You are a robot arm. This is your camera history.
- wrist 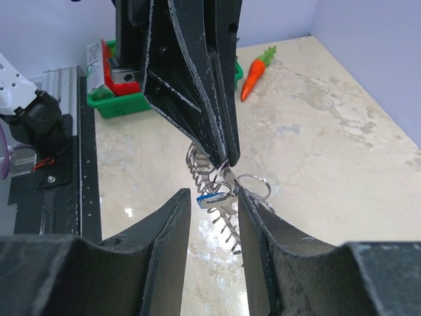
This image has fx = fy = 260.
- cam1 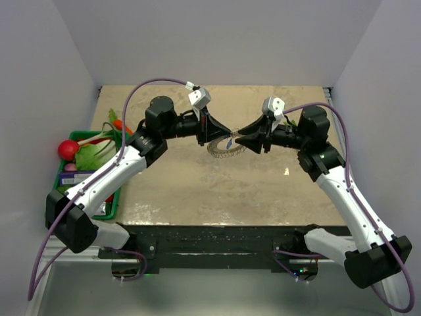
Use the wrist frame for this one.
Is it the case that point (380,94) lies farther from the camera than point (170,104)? yes
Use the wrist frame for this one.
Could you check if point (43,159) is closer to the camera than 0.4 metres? no
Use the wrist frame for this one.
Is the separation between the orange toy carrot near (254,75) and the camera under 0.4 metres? no
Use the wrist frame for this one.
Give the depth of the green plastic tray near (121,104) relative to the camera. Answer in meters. 0.599
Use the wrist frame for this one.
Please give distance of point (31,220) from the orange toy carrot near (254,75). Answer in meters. 0.594
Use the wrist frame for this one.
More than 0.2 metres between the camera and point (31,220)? yes
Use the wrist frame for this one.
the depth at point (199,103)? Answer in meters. 0.157
